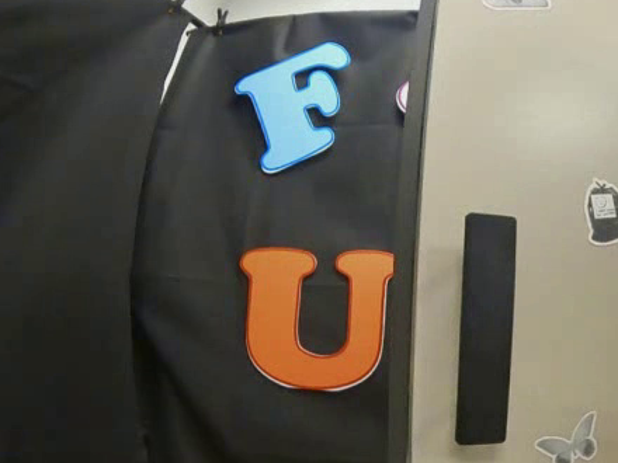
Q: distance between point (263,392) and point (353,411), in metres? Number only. 0.176
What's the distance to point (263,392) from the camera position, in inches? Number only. 31.0
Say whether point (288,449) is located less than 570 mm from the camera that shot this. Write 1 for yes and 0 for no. 0
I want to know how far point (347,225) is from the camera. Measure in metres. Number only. 0.833
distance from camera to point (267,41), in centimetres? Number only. 101.0
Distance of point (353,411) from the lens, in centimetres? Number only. 72.7
